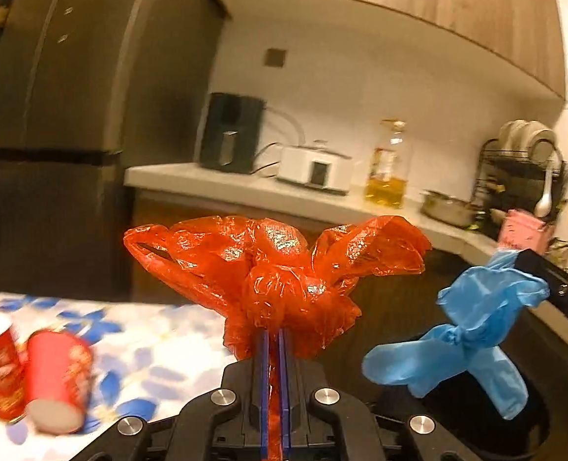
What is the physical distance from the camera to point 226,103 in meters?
1.034

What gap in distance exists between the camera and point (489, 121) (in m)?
1.182

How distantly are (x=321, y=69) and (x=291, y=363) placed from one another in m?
1.362

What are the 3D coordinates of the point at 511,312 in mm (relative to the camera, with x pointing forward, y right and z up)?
(122, 120, -39)

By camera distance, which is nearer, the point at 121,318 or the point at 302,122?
the point at 121,318

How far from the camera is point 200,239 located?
0.147m

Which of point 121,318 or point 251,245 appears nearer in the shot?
point 251,245

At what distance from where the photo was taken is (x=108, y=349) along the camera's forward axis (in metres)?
0.297

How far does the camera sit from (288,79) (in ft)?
4.020

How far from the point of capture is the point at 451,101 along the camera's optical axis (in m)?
1.187

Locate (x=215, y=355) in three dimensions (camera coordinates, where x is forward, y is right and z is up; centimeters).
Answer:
(35.8, -8.8, -15.8)

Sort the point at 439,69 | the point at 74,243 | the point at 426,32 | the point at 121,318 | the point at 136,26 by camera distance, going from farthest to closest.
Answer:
the point at 439,69 > the point at 426,32 > the point at 74,243 > the point at 136,26 > the point at 121,318

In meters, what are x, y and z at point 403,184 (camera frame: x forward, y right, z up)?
(1.089, 0.453, 0.182)

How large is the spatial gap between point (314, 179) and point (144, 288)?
65.1 cm

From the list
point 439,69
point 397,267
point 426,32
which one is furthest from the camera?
point 439,69

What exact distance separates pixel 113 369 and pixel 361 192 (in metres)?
1.185

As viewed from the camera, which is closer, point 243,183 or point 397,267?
point 397,267

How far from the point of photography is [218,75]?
1.234 metres

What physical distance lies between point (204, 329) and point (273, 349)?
13.48 inches

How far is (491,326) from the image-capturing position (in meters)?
0.131

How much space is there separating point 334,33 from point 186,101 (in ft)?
2.381

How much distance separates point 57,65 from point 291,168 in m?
0.838

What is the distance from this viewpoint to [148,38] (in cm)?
66.7
